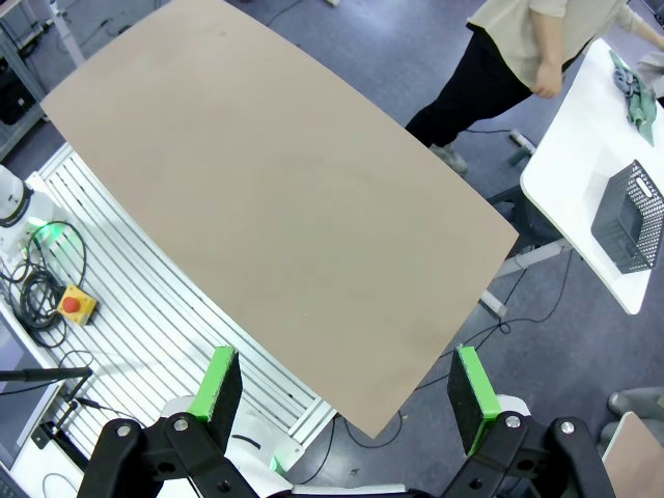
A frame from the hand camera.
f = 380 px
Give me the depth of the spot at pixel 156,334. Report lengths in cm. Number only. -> 81.3
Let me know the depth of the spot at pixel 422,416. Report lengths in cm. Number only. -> 161.9
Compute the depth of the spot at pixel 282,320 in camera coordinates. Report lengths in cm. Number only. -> 73.1
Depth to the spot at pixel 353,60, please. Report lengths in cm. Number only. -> 199.5
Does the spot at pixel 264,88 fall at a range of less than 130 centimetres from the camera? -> Yes
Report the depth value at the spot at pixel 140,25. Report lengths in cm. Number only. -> 84.8
